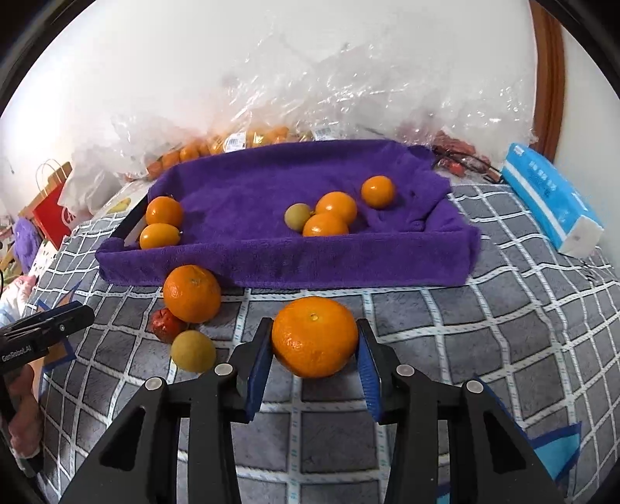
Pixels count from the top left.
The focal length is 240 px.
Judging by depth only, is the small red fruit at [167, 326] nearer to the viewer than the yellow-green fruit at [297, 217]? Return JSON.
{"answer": true}
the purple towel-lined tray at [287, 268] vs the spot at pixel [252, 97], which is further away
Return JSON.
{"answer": "spot at pixel [252, 97]"}
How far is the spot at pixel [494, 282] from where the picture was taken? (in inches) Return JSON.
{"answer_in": 5.6}
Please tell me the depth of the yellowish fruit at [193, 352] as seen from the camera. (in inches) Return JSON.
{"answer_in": 4.5}
